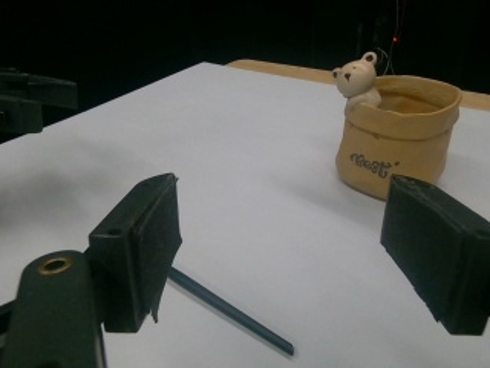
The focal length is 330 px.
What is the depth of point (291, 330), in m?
0.19
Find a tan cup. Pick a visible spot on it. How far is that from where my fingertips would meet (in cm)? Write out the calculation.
Where the fingertips would meet: at (278, 203), depth ~ 11.2 cm
Tan cup: at (397, 132), depth ~ 22.3 cm
Ahead = object depth - fingertip depth = 22.3 - 11.2 = 11.1 cm
Right of the fingertips ~ 8.9 cm
Down from the fingertips ~ -4.1 cm
Distance = sqrt(ahead**2 + right**2 + down**2) = sqrt(11.1**2 + 8.9**2 + (-4.1)**2) = 14.8 cm
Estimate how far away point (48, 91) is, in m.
0.29
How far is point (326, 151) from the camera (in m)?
0.34
